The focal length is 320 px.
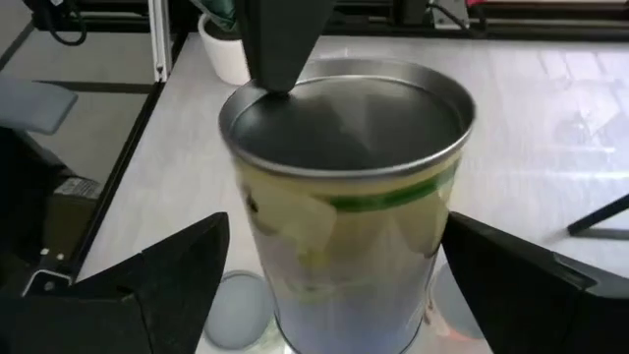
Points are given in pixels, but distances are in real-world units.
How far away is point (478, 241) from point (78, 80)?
594mm

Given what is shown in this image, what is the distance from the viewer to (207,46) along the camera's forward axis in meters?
0.427

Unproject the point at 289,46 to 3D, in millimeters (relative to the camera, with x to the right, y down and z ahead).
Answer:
(-7, -38, 91)

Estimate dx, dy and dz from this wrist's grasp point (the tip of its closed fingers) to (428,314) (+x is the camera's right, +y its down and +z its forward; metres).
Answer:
(0.092, 0.102, 0.174)

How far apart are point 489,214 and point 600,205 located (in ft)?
0.401

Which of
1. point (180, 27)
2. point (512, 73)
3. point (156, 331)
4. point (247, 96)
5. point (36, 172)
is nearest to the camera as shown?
point (156, 331)

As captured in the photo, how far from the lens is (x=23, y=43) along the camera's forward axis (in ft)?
1.768

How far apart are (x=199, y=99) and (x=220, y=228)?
1.316ft

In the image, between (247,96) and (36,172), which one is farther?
(36,172)

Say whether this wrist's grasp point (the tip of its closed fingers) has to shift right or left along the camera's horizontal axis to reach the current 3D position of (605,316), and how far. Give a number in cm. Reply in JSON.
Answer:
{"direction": "right", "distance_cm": 3.9}

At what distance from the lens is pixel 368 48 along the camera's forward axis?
0.487 meters

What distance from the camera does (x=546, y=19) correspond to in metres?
0.485

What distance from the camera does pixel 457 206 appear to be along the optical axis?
356 millimetres

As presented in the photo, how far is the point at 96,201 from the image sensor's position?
381 millimetres

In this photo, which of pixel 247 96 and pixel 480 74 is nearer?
pixel 247 96

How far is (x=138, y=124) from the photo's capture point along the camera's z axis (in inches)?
17.18

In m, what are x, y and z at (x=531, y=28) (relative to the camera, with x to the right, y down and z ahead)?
(0.325, -0.224, 0.474)

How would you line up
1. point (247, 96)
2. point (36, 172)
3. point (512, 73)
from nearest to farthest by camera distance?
point (247, 96) < point (36, 172) < point (512, 73)

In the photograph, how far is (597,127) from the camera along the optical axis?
1.304 feet

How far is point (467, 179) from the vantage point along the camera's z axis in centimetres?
37.1

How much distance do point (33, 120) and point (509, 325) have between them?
1.931 ft

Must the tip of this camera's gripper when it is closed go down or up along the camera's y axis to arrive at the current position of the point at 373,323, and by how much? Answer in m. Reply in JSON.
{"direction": "down", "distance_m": 0.023}

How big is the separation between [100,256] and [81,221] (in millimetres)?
52

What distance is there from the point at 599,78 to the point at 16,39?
0.914 meters

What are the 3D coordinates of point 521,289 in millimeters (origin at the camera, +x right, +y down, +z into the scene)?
(47, 25, 72)

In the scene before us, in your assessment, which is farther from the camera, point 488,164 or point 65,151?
point 65,151

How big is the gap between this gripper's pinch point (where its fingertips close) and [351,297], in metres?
0.028
